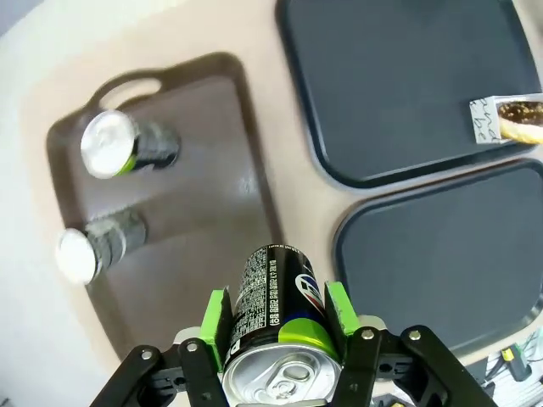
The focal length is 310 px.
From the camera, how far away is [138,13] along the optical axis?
0.971ft

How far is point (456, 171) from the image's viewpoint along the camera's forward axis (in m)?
0.322

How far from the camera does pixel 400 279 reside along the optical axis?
13.99 inches

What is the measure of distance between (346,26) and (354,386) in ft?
1.129

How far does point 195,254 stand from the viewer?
359mm

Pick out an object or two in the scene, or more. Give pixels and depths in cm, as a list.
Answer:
- can (276, 300): 12.4 cm

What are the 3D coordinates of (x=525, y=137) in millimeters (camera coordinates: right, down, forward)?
(257, -85, 236)

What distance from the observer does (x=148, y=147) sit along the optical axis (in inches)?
9.77

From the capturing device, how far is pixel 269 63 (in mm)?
308

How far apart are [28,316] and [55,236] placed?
21.6 cm

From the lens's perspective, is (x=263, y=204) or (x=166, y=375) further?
(x=263, y=204)

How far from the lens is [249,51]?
1.003ft

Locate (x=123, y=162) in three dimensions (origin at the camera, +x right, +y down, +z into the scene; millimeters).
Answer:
(-123, -45, 221)

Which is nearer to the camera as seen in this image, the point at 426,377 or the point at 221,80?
the point at 426,377

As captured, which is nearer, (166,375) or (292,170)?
(166,375)

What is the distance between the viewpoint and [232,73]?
12.03 inches

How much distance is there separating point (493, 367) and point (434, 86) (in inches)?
26.83

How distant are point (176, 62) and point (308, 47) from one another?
151 millimetres
